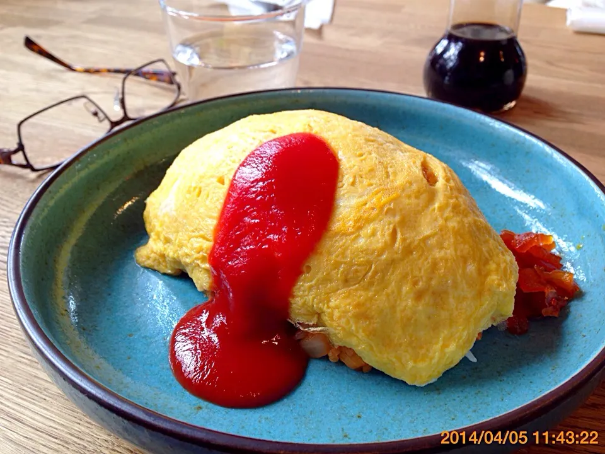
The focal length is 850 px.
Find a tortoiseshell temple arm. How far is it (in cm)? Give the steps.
Pixel: (99, 70)
Edge pixels: (23, 43), (173, 81)
Apparent span = √((173 − 23)² + (81 − 43)²) = 155 px
Actual span ≈ 12.0 cm
Depth = focal length × actual span / apparent span = 850 × 12.0 / 155 = 65.8 cm
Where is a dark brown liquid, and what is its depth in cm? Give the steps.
Pixel: (476, 67)
Edge pixels: (424, 69), (526, 66)
Apparent span = √((526 − 424)² + (69 − 66)²) = 102 px
Actual span ≈ 6.9 cm
Depth = focal length × actual span / apparent span = 850 × 6.9 / 102 = 57.5 cm
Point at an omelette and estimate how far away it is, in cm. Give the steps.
Pixel: (365, 251)
Edge pixels: (170, 169), (510, 305)
Apparent span = √((510 − 170)² + (305 − 169)²) = 366 px
Actual span ≈ 16.5 cm
Depth = focal length × actual span / apparent span = 850 × 16.5 / 366 = 38.3 cm
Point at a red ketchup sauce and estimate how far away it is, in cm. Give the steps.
Pixel: (258, 277)
Edge pixels: (218, 403), (302, 133)
Apparent span = √((302 − 218)² + (403 − 133)²) = 283 px
Actual span ≈ 12.9 cm
Depth = focal length × actual span / apparent span = 850 × 12.9 / 283 = 38.7 cm
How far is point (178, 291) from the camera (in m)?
0.431
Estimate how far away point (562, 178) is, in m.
0.456
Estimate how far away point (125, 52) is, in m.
0.725
